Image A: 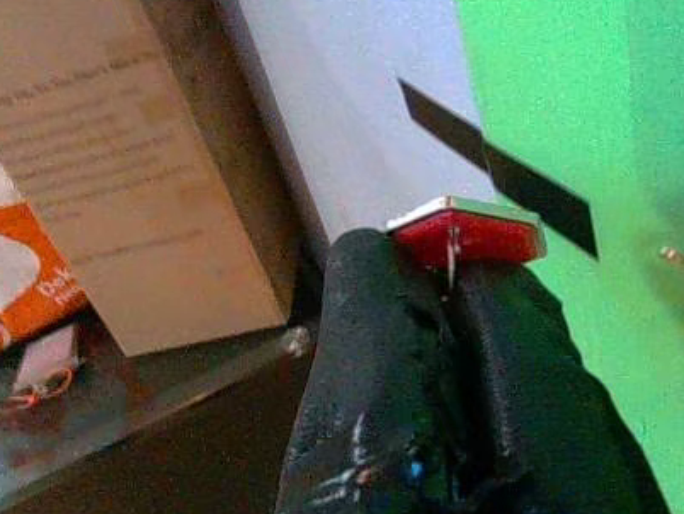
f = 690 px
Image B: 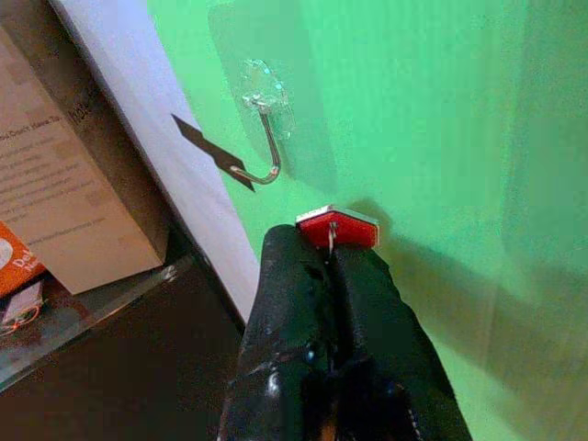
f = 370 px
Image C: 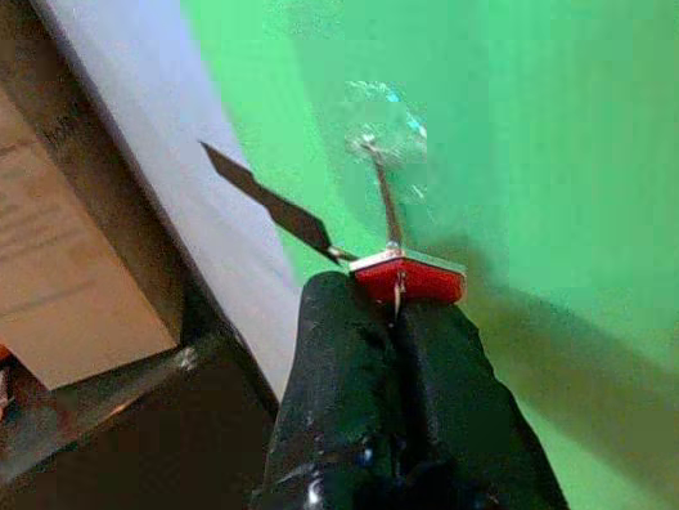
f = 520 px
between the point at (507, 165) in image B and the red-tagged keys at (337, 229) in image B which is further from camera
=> The red-tagged keys at (337, 229) in image B is the farther one.
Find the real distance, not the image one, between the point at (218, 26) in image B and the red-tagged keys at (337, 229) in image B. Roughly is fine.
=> I get 8 centimeters.
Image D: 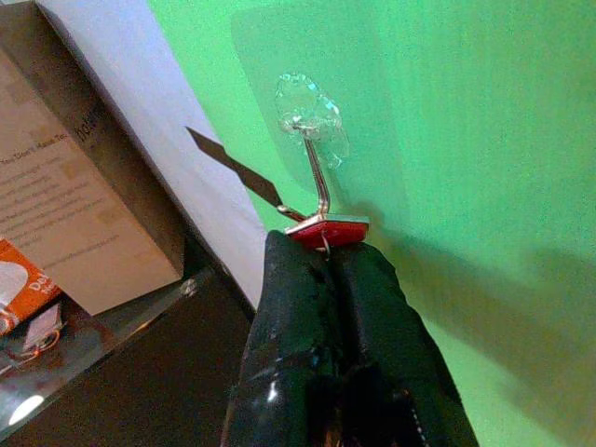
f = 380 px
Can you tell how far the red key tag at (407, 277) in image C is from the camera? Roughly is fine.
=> It's roughly 10 centimeters from the lens.
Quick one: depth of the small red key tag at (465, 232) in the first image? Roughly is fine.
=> That's 9 centimeters.
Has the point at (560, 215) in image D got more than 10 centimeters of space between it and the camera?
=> No.
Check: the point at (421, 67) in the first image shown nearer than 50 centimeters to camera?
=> Yes.
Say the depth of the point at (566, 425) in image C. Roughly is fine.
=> I'd estimate 10 centimeters.
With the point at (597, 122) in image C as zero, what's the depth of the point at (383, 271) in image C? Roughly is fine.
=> By about 3 centimeters.
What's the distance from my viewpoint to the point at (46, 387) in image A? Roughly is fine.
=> I'd say 65 centimeters.
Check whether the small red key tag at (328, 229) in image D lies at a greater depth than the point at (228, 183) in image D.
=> No.
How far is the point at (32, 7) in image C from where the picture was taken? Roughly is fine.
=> Maybe 51 centimeters.
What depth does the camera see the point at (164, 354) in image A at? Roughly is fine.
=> Around 63 centimeters.
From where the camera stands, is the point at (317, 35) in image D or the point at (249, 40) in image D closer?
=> The point at (317, 35) in image D.
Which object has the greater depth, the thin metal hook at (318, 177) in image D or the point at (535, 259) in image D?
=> The thin metal hook at (318, 177) in image D is further.
